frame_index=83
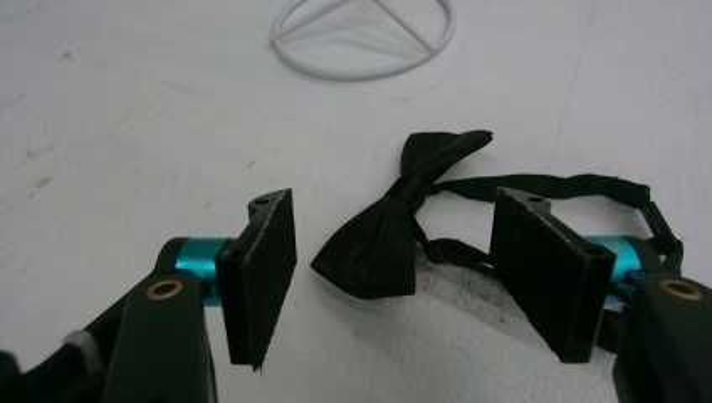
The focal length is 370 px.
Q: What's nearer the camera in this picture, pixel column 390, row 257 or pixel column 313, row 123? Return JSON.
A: {"result": "pixel column 390, row 257"}
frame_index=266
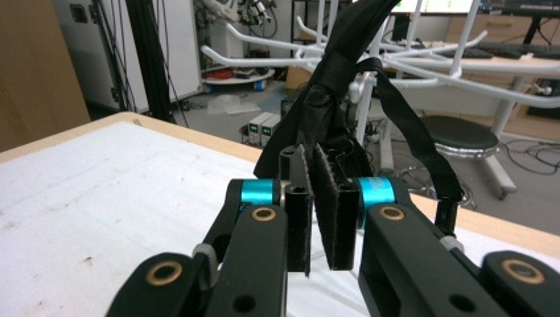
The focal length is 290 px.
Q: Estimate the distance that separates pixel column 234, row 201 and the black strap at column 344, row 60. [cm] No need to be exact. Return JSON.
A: {"result_cm": 7}
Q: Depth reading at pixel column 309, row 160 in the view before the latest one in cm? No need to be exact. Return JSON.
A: {"result_cm": 20}
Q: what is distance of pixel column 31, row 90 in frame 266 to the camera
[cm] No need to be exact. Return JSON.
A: {"result_cm": 154}
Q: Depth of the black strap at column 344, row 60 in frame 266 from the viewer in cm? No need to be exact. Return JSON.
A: {"result_cm": 12}
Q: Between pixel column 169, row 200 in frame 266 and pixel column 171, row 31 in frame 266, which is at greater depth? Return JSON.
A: {"result": "pixel column 171, row 31 in frame 266"}
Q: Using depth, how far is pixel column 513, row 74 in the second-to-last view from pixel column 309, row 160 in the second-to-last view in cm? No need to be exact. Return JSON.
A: {"result_cm": 14}
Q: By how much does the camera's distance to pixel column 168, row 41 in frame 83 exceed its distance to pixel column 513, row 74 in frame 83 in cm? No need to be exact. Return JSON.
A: {"result_cm": 7}
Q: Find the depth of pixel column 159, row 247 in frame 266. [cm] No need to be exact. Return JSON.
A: {"result_cm": 31}
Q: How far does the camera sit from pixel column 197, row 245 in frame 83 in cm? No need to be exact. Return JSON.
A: {"result_cm": 8}
